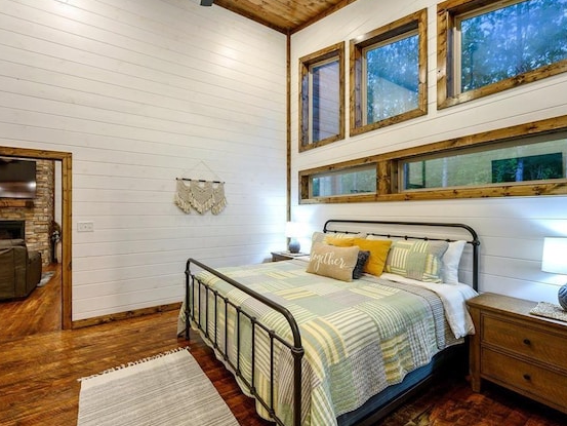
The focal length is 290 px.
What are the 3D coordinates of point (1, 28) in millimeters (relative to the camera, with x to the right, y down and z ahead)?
(-2993, -1958, 2849)

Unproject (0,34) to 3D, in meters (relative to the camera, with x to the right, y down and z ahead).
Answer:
(-3.00, -1.89, 2.85)

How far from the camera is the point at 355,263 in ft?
9.17

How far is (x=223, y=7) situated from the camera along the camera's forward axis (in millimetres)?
4354

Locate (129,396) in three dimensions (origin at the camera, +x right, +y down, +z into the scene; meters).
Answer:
(-1.15, 1.36, 2.07)

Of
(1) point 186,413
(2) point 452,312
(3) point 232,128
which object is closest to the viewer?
(1) point 186,413

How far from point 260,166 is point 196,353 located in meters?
3.04

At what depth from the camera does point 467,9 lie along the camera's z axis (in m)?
3.14

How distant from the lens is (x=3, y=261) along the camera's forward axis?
3957mm

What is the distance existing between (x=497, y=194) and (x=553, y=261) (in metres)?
0.80

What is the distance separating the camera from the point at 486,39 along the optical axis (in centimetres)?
306

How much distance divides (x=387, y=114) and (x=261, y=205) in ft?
7.65

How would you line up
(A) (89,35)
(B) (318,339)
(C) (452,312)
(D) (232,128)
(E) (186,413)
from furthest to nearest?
1. (D) (232,128)
2. (A) (89,35)
3. (C) (452,312)
4. (E) (186,413)
5. (B) (318,339)

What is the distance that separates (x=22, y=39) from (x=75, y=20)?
62 centimetres

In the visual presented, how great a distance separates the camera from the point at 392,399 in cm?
194

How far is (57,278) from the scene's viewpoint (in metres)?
5.49

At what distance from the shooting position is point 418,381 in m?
2.17

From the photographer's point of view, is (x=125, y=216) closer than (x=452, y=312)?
No

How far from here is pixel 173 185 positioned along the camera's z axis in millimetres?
3945

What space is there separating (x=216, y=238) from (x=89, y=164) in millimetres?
1940

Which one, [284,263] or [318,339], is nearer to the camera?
[318,339]

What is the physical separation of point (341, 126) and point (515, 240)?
2511 millimetres
